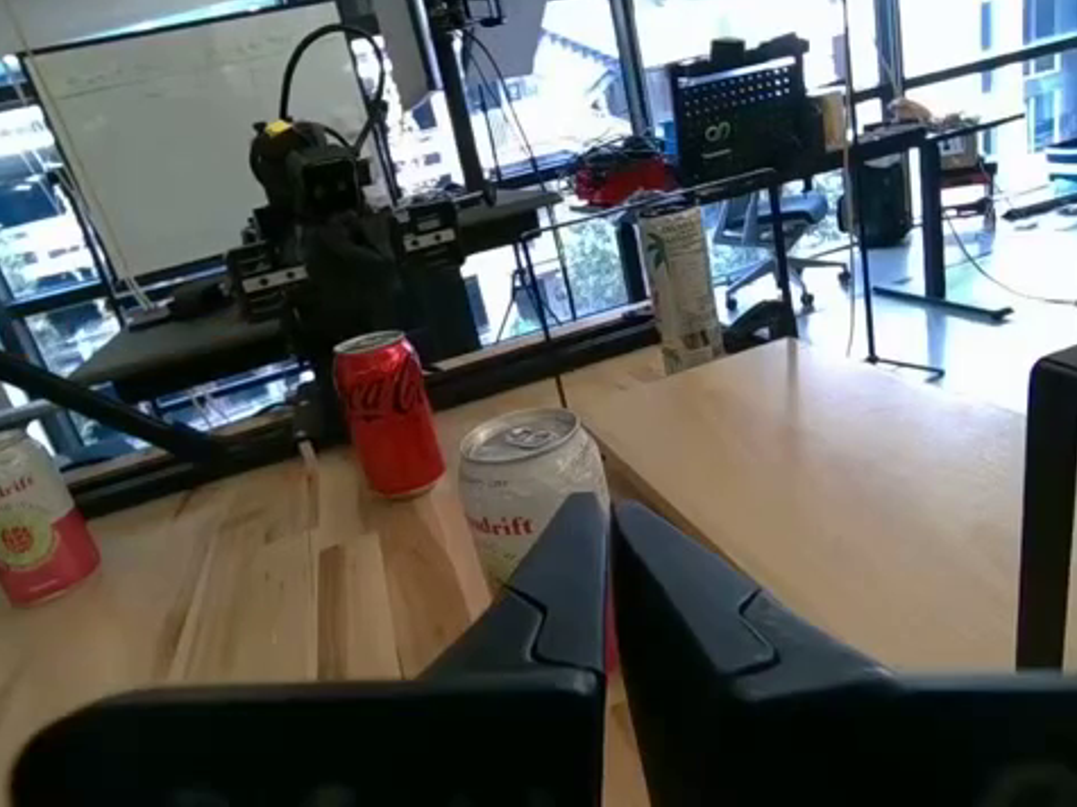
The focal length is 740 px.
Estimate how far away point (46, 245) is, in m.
3.071
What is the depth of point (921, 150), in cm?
313.9
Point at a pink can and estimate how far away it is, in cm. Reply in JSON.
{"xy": [5, 488], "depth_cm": 51.7}
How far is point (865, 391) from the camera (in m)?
0.476
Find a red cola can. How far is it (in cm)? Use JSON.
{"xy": [379, 366], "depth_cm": 53.9}
